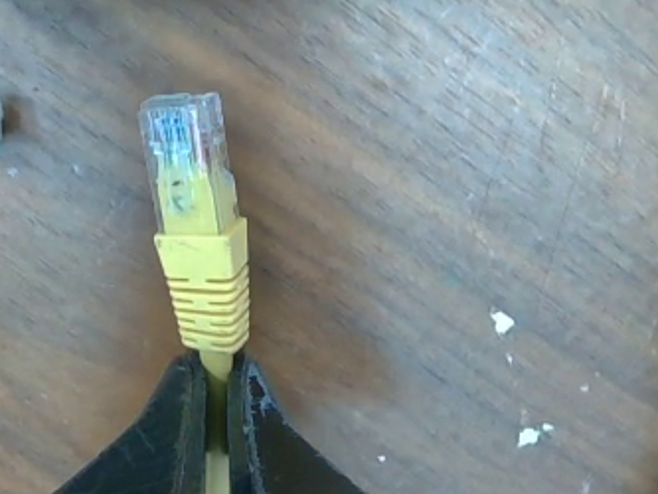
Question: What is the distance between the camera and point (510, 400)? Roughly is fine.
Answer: 16 cm

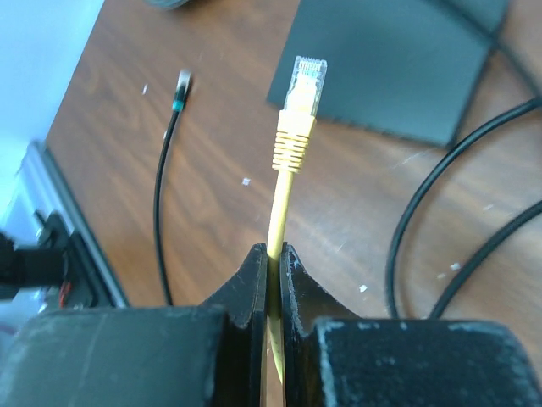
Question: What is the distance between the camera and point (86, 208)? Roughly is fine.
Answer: 52 cm

